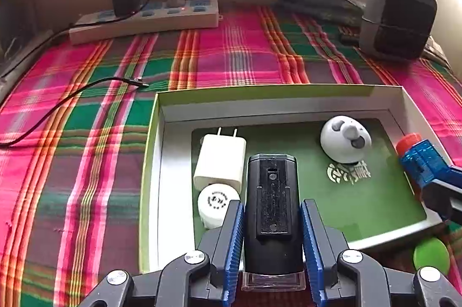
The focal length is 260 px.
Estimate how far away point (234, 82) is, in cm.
27.4
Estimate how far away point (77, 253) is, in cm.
13.2
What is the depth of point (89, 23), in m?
0.314
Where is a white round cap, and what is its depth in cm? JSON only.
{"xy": [217, 203], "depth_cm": 15.6}
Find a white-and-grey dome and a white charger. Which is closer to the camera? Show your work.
White-and-grey dome: at (346, 139), depth ≈ 20.7 cm
White charger: at (220, 163), depth ≈ 17.6 cm
Depths: 17.6 < 20.7
Answer: white charger
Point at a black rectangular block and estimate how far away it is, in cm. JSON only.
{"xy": [272, 208], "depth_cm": 11.1}
